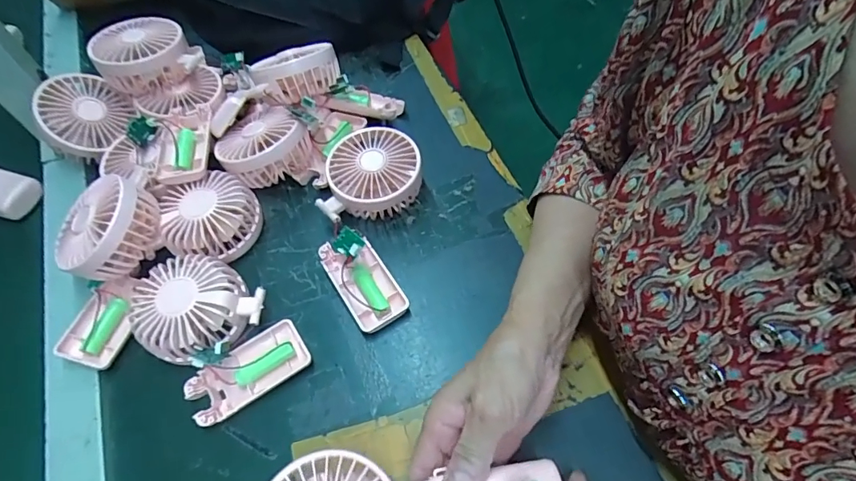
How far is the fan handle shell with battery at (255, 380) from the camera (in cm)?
37.5
